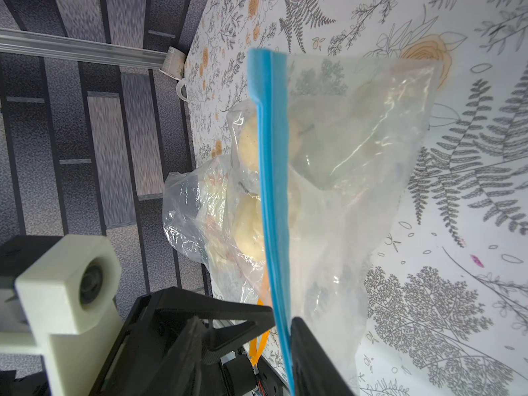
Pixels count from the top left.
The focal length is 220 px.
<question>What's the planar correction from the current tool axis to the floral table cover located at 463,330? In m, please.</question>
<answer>It's 0.157 metres right and 0.061 metres down.</answer>
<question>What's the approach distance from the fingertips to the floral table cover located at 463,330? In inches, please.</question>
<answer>Around 1.7 inches to go.</answer>
